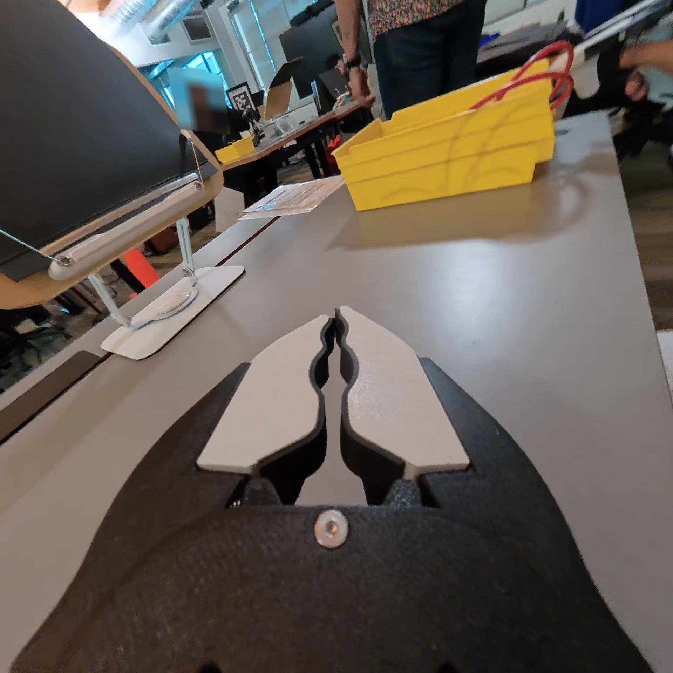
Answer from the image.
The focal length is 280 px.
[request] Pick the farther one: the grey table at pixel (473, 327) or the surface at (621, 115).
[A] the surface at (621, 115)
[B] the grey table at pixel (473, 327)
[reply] [A]
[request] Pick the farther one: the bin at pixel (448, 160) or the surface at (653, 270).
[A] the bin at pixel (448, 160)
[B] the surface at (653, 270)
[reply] [B]
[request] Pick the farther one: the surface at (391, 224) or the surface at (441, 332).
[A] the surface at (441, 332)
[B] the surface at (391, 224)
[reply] [B]
